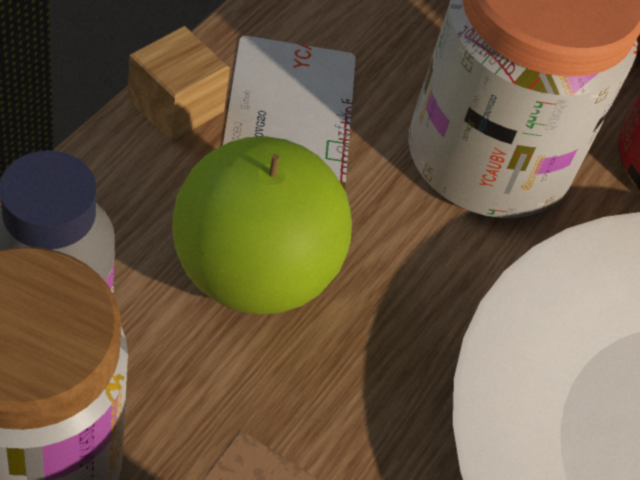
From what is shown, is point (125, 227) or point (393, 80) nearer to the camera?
point (125, 227)

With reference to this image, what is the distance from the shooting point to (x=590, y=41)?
1.477 ft

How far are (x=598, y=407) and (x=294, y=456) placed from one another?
121mm

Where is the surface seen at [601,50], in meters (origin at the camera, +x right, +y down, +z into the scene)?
(0.103, -0.069, 0.450)

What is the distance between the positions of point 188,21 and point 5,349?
1.377 metres

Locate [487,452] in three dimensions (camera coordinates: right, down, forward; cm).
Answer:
(6.0, 7.6, 44.3)

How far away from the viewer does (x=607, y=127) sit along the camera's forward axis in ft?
1.873

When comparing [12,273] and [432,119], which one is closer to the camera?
[12,273]

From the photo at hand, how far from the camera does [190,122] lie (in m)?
0.525

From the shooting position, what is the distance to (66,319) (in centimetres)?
35.9

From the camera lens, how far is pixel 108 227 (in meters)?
0.414

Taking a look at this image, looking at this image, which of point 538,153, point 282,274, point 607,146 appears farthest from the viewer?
point 607,146

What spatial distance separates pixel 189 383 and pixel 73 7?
4.239ft

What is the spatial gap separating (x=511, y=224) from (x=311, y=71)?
0.116 metres

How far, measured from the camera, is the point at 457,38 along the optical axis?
0.471 m

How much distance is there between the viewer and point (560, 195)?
528 millimetres

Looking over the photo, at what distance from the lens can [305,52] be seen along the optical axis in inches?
22.36

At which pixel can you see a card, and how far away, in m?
(293,97), 0.551 m
